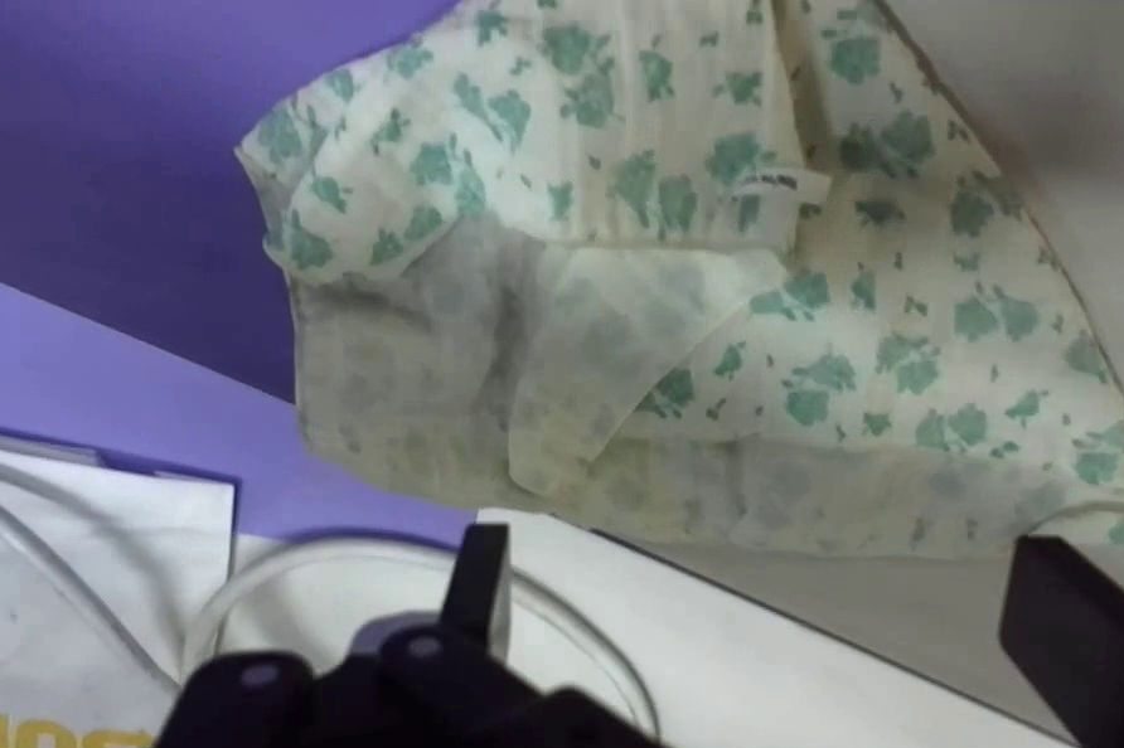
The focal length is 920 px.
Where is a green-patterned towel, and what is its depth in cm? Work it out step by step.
Position in the image: (688, 312)
Opposite edges: (289, 278), (1065, 278)
Span in pixels = 1065 - 289 = 776 px
Actual span: about 24.7 cm
Distance from the camera = focal length * actual span / span in pixels = 920 * 24.7 / 776 = 29.3 cm
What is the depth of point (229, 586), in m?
0.329
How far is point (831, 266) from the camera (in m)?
0.299
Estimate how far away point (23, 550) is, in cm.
30.1
